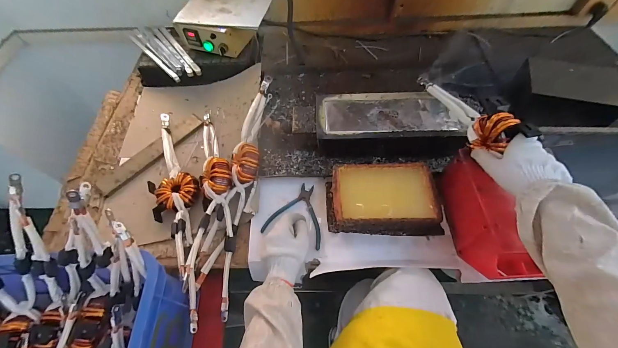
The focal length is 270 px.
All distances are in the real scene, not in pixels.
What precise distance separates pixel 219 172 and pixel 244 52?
468 millimetres

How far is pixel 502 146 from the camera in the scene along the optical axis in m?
0.445

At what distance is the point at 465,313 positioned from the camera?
1.207m

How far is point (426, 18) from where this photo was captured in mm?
968

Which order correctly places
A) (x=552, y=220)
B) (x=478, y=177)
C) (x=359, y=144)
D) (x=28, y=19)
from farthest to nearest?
(x=28, y=19) → (x=359, y=144) → (x=478, y=177) → (x=552, y=220)

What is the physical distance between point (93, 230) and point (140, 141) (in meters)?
0.454

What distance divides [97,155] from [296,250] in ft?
2.046

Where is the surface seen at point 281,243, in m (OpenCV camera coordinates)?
(-0.051, 0.129, 0.495)

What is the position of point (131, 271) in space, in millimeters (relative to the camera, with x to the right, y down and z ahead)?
(-289, 159, 439)

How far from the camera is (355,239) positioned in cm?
55.6

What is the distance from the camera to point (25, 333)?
0.430 metres

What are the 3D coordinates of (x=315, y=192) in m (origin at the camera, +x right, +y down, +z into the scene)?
(0.015, 0.042, 0.620)

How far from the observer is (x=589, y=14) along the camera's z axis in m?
0.931

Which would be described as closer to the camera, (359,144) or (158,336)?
(158,336)

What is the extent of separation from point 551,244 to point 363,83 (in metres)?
0.620

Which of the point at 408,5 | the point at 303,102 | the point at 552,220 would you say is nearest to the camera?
the point at 552,220

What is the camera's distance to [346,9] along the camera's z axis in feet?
3.087

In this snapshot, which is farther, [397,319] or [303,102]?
[303,102]

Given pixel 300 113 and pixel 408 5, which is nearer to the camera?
pixel 300 113

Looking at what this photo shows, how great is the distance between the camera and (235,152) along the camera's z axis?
625 mm

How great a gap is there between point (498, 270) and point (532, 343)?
3.445 ft

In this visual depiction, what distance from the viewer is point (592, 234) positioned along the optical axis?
0.960 feet

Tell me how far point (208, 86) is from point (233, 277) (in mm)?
579
